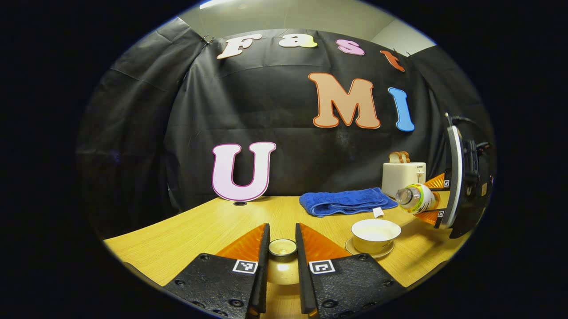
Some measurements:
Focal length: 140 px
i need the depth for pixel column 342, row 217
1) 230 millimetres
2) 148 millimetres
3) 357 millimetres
3
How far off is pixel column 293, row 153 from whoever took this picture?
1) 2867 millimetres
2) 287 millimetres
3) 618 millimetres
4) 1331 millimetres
3
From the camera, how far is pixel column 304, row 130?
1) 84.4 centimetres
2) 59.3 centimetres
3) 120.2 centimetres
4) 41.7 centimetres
2
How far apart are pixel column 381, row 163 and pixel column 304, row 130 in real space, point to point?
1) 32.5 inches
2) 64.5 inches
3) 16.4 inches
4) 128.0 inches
3
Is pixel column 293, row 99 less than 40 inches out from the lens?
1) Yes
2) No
1
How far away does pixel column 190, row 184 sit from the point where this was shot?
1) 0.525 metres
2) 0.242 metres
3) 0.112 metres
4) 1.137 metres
1
